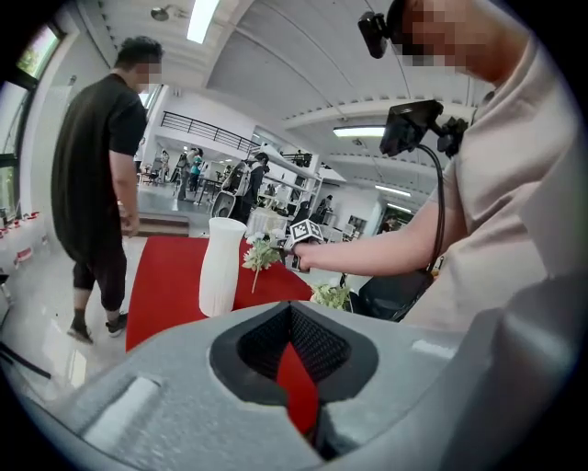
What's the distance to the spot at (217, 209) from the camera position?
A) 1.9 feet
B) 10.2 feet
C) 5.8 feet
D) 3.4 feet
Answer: C
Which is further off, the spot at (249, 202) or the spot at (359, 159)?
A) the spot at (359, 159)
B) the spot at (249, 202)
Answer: A
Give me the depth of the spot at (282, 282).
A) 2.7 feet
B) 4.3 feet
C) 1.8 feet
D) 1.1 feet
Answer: C
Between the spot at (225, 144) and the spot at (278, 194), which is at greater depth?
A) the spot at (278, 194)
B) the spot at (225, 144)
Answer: B
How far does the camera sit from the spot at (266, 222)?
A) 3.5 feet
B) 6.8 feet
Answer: B
